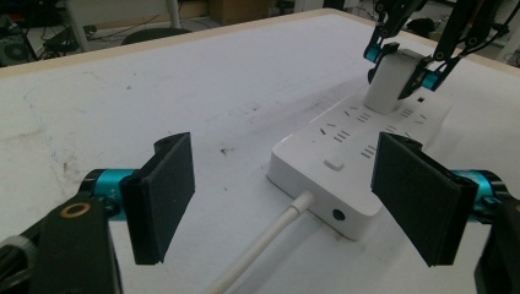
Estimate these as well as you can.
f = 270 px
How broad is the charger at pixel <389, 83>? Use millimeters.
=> 27 mm
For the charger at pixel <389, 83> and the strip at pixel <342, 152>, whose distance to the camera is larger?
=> the charger
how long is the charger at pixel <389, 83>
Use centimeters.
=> 6.1 cm
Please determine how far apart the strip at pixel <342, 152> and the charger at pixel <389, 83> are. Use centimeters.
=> 8.9 cm
